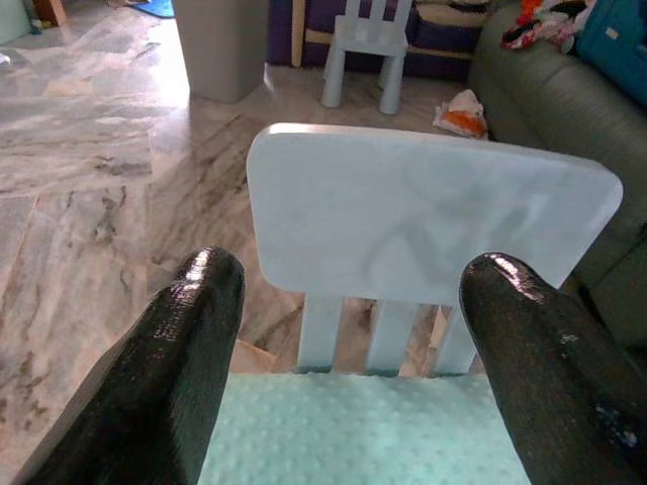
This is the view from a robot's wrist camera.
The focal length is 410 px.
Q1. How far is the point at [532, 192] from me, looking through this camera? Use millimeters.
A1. Roughly 400 mm

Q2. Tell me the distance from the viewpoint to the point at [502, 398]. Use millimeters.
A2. Roughly 85 mm

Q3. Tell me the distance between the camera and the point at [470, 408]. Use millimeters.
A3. Roughly 498 mm

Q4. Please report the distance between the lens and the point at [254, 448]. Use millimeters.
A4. Roughly 440 mm

